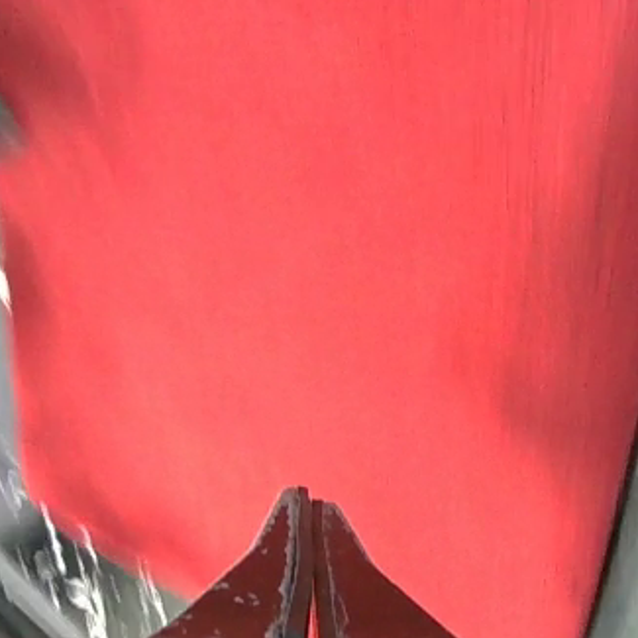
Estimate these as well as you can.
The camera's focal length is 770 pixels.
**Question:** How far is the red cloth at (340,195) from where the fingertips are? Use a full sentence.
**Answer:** The straight-line distance between the gripper tips and the red cloth is 93 mm.

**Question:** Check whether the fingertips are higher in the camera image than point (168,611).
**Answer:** Yes.

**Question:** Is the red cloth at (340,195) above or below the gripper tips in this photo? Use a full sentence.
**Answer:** The red cloth at (340,195) appears above the gripper tips in the photo.

